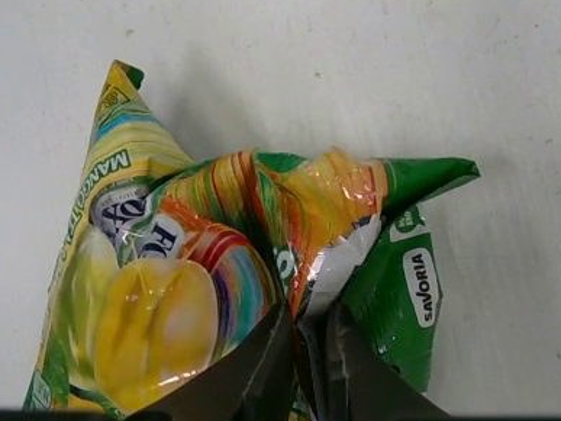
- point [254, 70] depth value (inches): 7.4
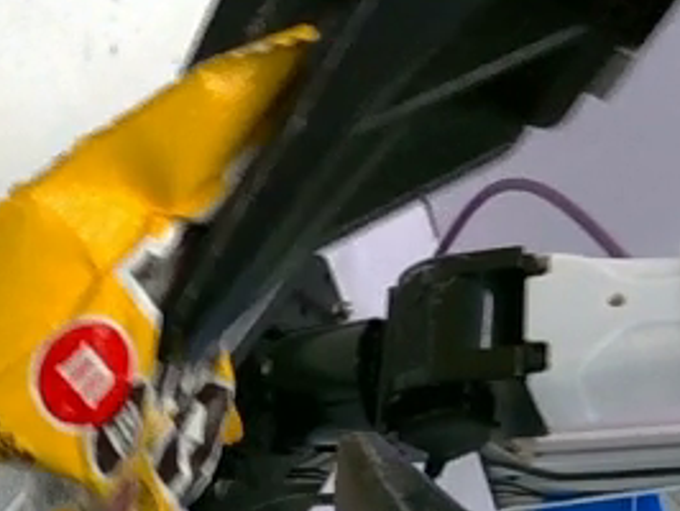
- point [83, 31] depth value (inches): 17.4
